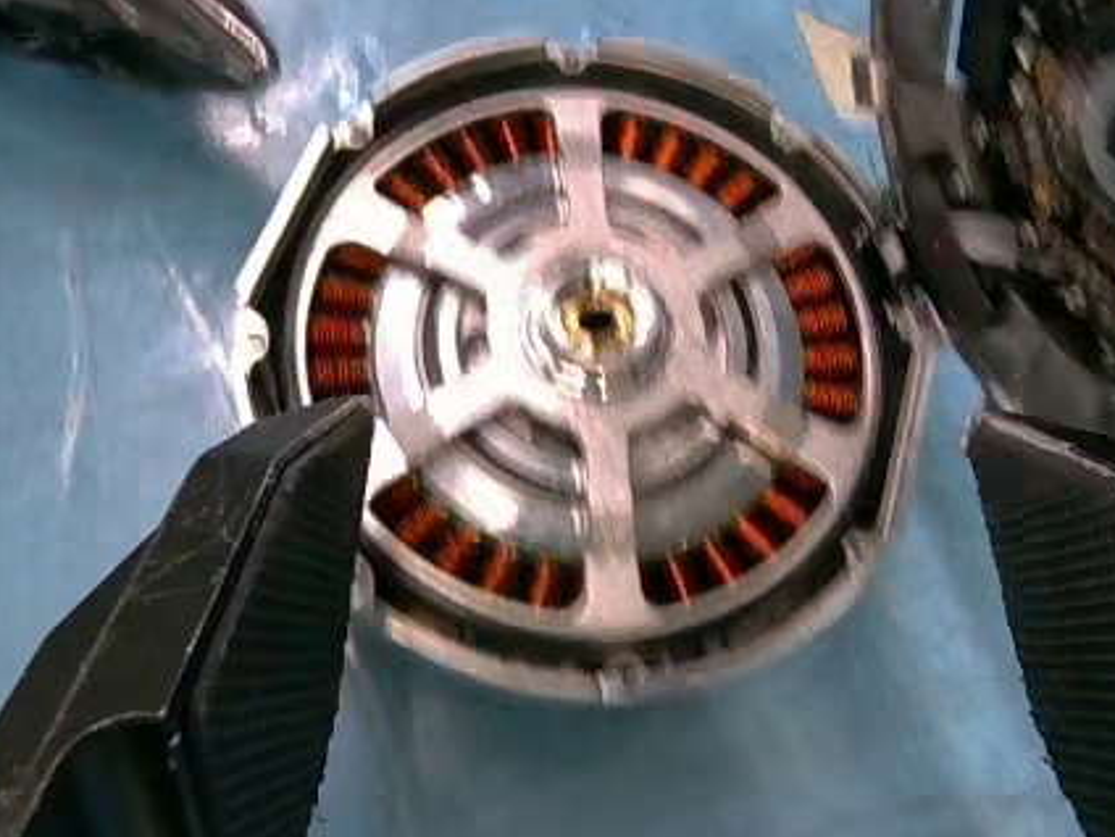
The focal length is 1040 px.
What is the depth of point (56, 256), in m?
0.165
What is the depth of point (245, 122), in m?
0.180
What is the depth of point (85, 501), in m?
0.150
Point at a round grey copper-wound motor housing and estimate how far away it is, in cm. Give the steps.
Location: (621, 311)
Opposite edges: (420, 64), (764, 659)
Size in the image = sqrt((764 - 420)**2 + (659 - 64)**2) = 687 px
Real size ~ 8.7 cm
Depth = focal length * real size / size in the image = 1040 * 8.7 / 687 = 13.2 cm
